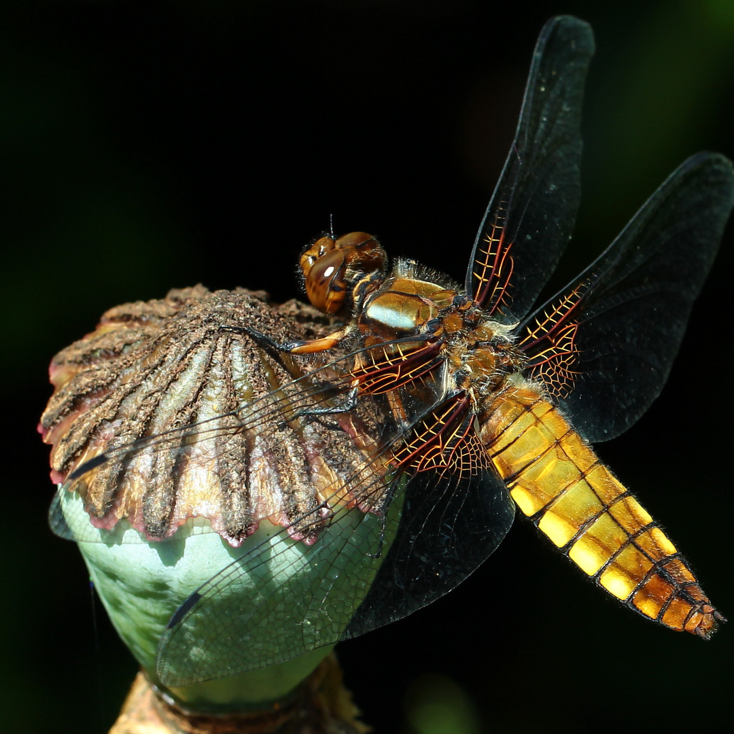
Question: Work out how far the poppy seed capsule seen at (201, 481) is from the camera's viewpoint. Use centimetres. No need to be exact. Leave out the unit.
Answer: 9

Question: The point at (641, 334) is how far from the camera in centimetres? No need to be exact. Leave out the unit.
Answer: 11

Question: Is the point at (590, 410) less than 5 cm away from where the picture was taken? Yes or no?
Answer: No

